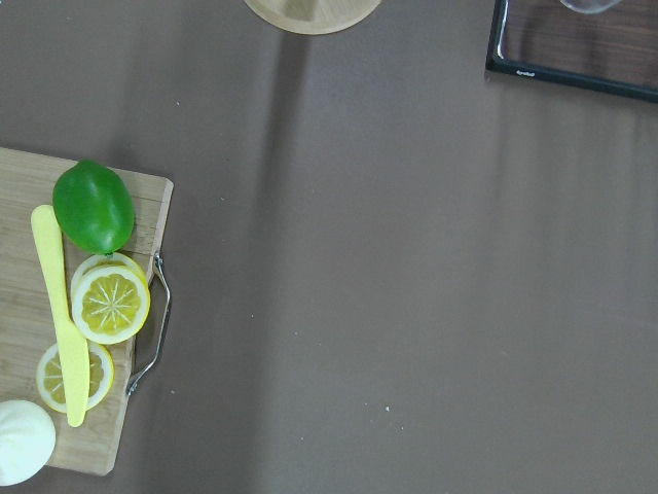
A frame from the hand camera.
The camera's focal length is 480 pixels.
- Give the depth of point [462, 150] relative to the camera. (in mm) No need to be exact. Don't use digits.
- four hundred fifteen millimetres
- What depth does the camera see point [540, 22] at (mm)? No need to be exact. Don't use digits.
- four hundred nineteen millimetres
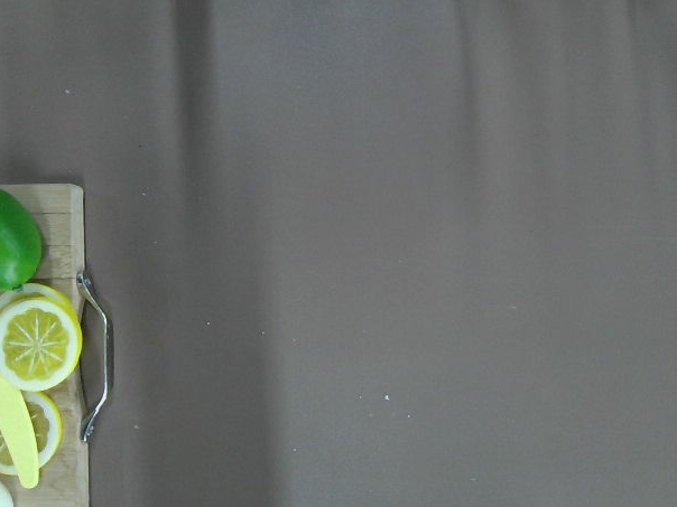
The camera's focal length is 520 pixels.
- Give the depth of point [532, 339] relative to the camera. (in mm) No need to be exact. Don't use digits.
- three hundred sixty-two millimetres
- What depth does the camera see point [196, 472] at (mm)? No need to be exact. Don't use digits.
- three hundred sixty millimetres
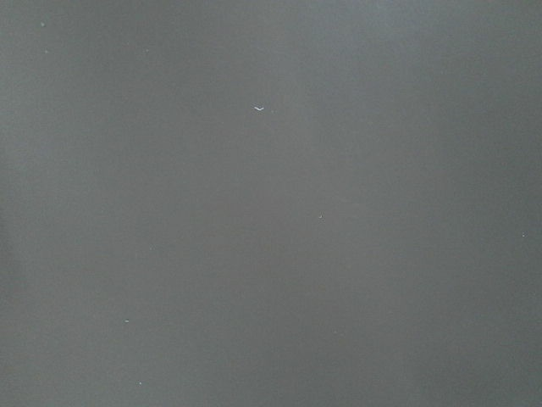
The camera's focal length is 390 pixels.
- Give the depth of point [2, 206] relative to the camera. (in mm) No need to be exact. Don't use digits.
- three hundred six millimetres
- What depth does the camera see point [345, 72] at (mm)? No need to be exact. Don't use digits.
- three hundred thirty-three millimetres
